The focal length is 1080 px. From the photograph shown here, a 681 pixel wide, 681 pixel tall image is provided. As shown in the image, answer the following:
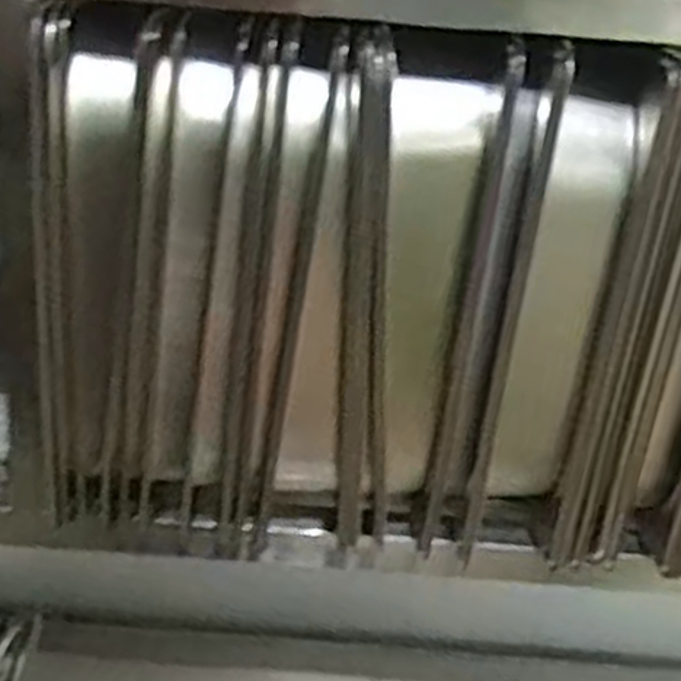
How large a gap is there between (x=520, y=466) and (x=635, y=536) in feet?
0.31

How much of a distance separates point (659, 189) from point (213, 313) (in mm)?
198

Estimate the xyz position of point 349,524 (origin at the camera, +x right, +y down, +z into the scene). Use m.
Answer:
(0.004, 0.090, 0.528)

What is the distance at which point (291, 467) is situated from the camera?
0.52m

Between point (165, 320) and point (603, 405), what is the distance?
203mm

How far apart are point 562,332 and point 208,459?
0.18 m

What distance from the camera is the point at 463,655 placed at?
1004 mm

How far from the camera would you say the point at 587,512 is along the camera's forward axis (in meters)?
0.53

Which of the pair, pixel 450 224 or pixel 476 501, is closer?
pixel 450 224

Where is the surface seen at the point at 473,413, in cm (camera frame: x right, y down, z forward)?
(6.2, 3.4, 50.9)

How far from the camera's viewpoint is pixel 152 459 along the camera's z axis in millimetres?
518

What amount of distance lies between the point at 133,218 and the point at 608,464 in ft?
0.81

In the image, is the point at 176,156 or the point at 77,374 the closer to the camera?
the point at 176,156

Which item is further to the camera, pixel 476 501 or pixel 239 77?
pixel 476 501

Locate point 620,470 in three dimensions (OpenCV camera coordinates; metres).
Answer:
(0.131, 0.061, 0.515)

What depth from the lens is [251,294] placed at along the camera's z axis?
1.562ft

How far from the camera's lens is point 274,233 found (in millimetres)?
463

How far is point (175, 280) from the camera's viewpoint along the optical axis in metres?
0.47

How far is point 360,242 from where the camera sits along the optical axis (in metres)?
0.47

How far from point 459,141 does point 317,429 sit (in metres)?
0.15

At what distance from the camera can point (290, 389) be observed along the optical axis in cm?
49.5
